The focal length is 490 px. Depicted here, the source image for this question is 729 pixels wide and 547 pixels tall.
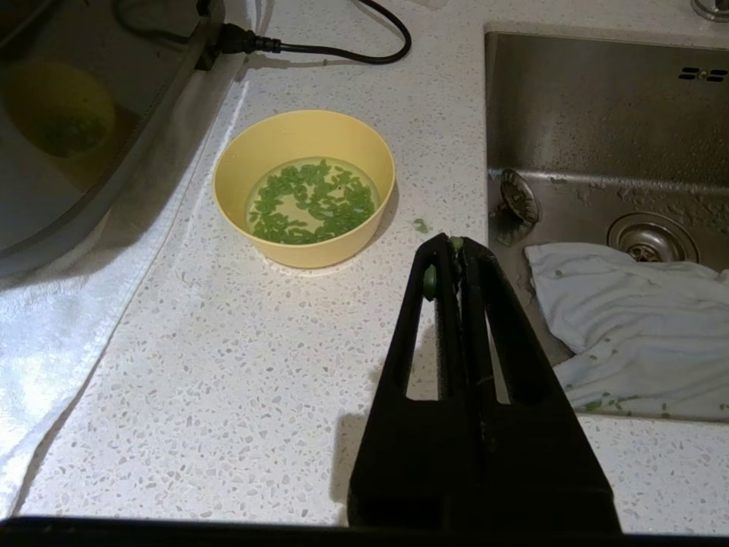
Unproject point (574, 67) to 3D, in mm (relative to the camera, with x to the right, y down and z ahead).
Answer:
(208, -205, 465)

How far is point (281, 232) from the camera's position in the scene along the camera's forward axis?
0.350 m

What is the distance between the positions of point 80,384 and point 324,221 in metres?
0.189

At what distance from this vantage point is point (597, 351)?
1.476ft

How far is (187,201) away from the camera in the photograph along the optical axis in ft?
1.280

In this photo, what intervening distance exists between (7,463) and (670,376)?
50.9cm

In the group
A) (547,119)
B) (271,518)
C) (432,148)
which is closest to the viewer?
(271,518)

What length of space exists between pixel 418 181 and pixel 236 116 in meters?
0.167

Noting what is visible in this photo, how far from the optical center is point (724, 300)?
448 mm

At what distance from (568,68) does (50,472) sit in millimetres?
526

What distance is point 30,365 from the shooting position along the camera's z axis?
1.109 feet

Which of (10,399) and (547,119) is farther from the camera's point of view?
(547,119)

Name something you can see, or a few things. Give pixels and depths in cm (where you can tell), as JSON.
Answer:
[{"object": "black power cord", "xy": [331, 49]}, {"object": "white cloth", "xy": [695, 335], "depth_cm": 43.9}, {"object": "sink", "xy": [680, 114], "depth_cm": 47.7}]

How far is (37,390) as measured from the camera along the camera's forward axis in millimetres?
330

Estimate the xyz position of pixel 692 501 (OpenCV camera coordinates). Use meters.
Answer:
(0.182, 0.126, 0.253)

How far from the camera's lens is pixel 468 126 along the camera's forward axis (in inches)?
14.81

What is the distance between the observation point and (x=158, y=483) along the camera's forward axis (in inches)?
11.34

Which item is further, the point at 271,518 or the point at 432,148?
the point at 432,148
